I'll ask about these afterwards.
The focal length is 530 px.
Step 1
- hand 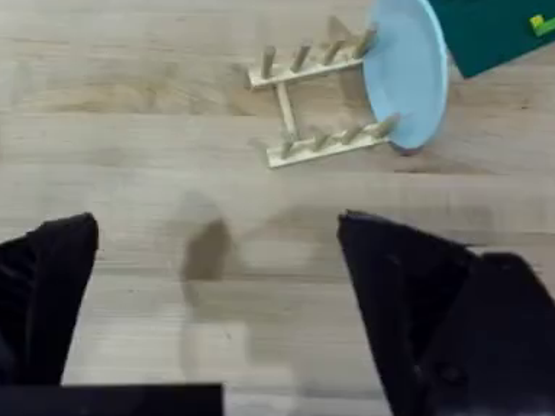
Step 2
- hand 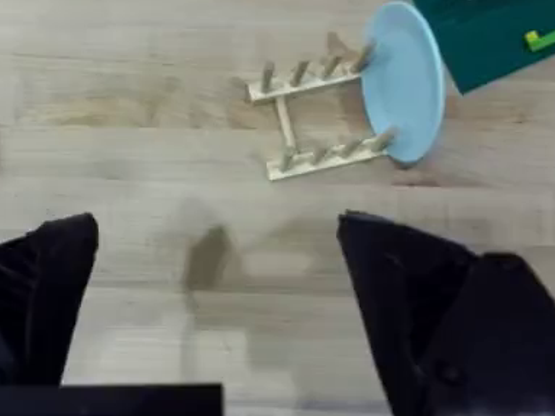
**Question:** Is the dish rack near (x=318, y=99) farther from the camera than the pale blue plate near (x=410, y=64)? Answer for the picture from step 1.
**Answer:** yes

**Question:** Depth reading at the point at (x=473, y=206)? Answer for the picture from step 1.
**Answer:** 17.7 inches

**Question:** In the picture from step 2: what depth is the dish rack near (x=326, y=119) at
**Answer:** 17.9 inches

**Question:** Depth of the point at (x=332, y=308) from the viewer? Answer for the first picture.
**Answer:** 17.1 inches

